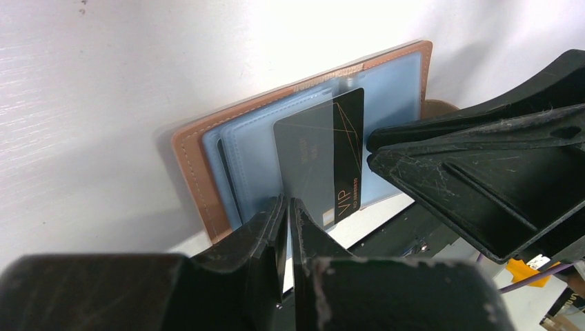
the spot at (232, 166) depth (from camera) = 13.0 centimetres
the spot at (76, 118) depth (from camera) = 9.6 centimetres
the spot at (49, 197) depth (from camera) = 10.1 centimetres
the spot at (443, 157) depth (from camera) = 14.4 centimetres
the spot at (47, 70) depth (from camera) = 8.6 centimetres
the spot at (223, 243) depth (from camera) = 8.6 centimetres
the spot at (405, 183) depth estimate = 15.4 centimetres
